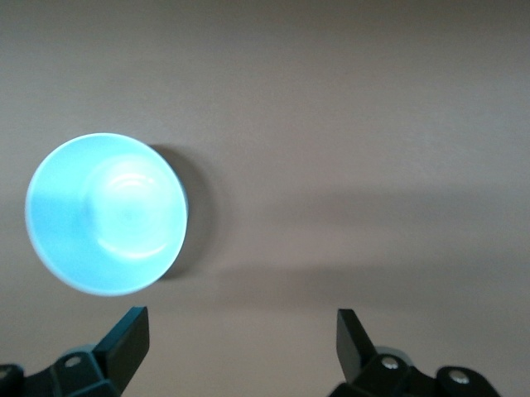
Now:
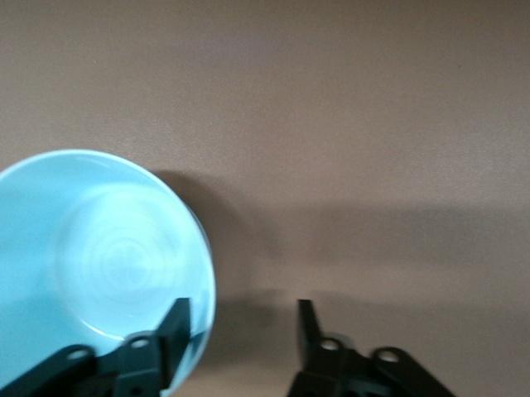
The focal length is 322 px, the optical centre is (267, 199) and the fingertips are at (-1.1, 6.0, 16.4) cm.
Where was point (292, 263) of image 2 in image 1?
[251, 219]
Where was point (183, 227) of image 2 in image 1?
[173, 184]
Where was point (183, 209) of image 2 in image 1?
[173, 171]
